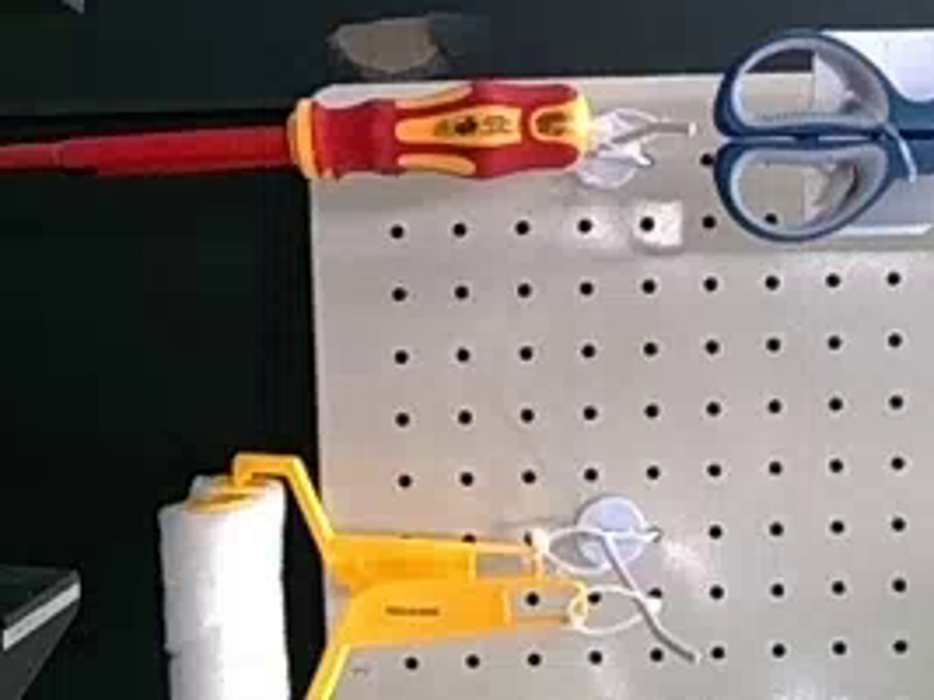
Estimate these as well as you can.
depth of the handle at (858, 162) Answer: 0.269 m
Before I do anything, I need to know how wide the handle at (858, 162) is. Answer: 0.035 m
What's the end-to-end length of the handle at (858, 162)? Answer: 0.056 m
